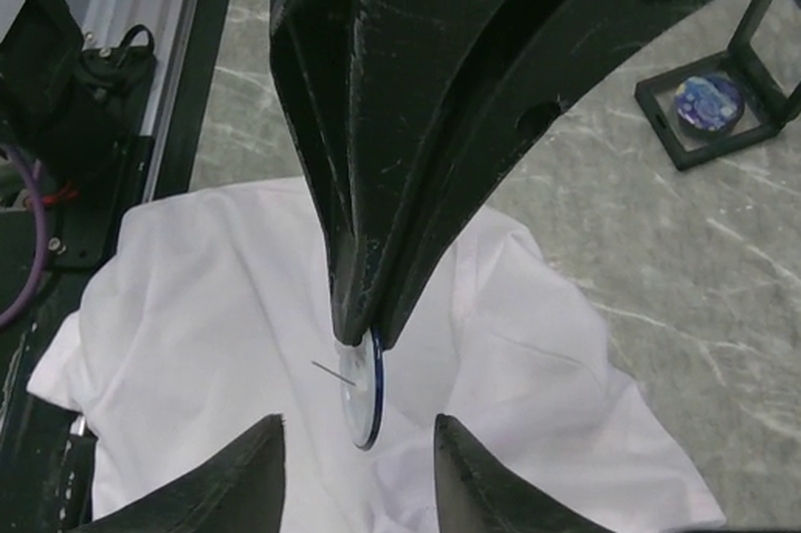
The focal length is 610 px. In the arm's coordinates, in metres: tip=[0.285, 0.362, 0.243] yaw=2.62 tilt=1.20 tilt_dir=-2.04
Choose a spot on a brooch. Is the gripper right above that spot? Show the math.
Brooch: pixel (367, 395)
Going straight down, the gripper lands at: (366, 437)
Gap right in the picture ≈ 0.001 m
Gap up in the picture ≈ 0.011 m
Picture right, in the arm's axes = (cos(yaw), sin(yaw)) = (cos(2.62), sin(2.62)) = (-0.867, 0.498)
Picture up, in the arm's axes = (-sin(yaw), cos(yaw)) = (-0.498, -0.867)
Move = gap right × picture right + gap up × picture up = 0.001 × (-0.867, 0.498) + 0.011 × (-0.498, -0.867) = (-0.006, -0.009) m
New position = tip + move = (0.285, 0.362) + (-0.006, -0.009) = (0.279, 0.353) m
Length of the move = √((-0.006)² + (-0.009)²) = 0.011 m
Lined up (within 0.02 m)? 0.011 < 0.02, so yes
